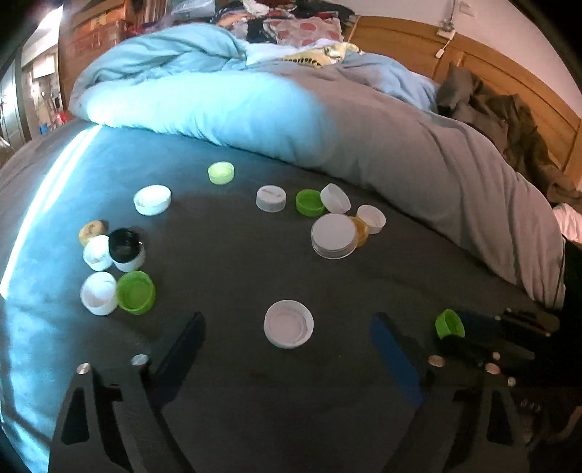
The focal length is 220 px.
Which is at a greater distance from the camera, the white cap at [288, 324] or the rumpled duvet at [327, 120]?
The rumpled duvet

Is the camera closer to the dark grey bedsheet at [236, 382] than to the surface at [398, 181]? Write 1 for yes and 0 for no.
1

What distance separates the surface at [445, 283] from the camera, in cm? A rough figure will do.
17 cm

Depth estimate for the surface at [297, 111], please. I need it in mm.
225 mm

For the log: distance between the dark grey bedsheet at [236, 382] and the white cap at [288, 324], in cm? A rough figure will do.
5 cm

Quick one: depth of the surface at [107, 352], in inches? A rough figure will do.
4 in

